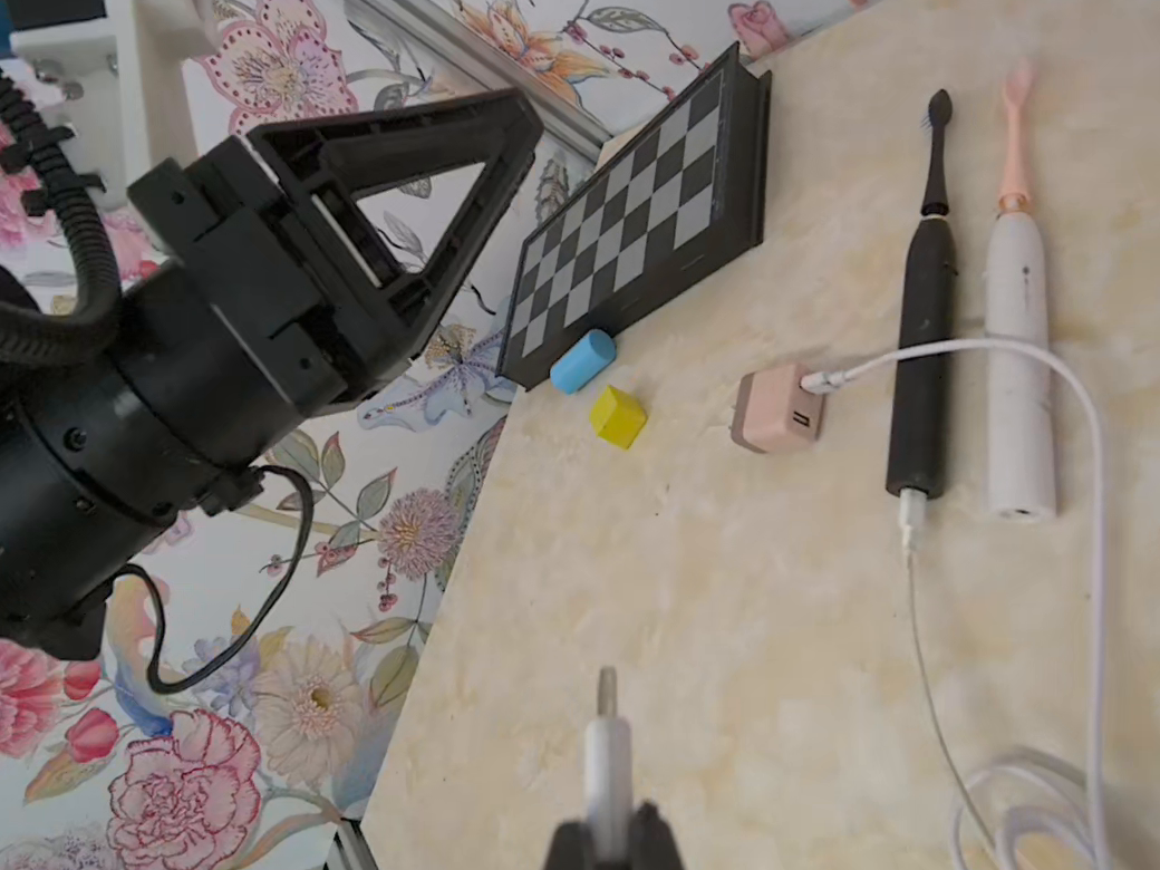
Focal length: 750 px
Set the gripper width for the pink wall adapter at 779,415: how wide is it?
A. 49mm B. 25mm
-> A
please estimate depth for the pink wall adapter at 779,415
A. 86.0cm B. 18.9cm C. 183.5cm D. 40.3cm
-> D
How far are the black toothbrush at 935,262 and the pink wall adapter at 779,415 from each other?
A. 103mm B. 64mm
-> A
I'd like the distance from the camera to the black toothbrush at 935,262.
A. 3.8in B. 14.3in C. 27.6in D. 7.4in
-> B
